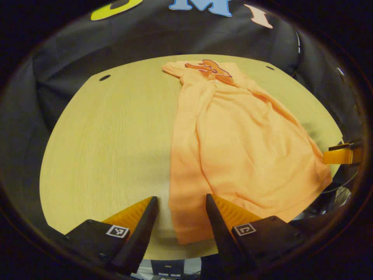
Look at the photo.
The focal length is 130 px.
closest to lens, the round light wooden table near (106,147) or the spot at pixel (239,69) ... round light wooden table near (106,147)
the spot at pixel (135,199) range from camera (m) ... 0.16
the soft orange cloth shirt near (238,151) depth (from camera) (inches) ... 8
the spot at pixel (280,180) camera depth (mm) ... 161
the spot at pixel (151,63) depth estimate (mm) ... 462
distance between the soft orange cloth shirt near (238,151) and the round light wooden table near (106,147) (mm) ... 245
